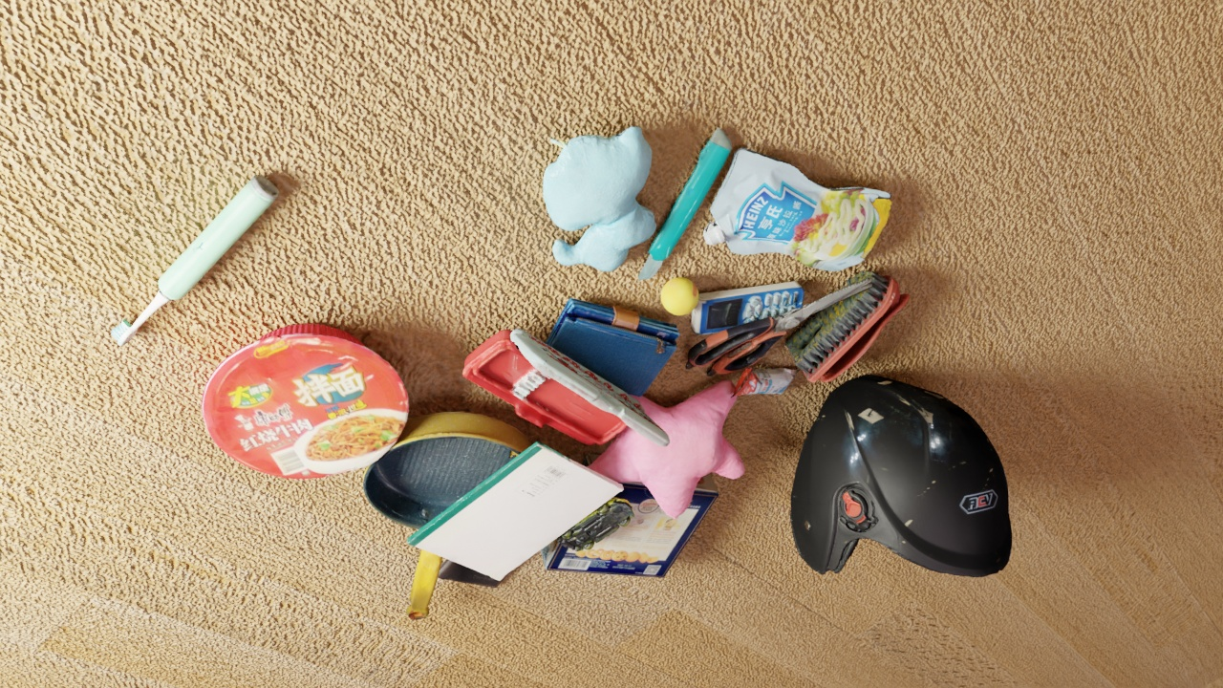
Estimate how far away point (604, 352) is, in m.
0.936
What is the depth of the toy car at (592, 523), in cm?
106.9
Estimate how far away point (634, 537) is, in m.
1.125
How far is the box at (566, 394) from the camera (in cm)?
92.2
